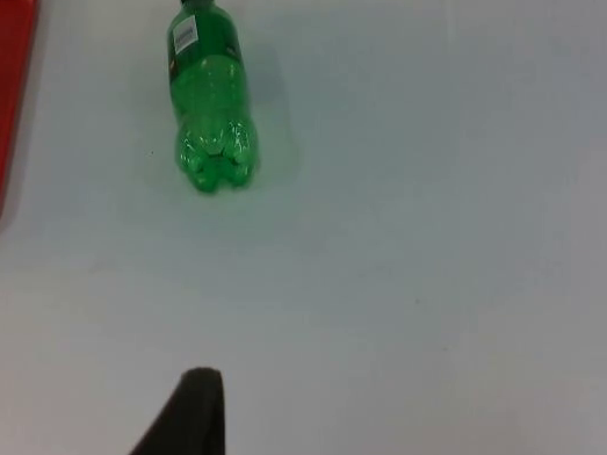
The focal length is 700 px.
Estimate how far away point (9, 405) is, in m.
0.436
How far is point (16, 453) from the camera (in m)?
0.415
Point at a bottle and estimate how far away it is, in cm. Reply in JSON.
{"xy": [217, 139], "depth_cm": 50.8}
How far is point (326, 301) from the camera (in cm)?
46.4
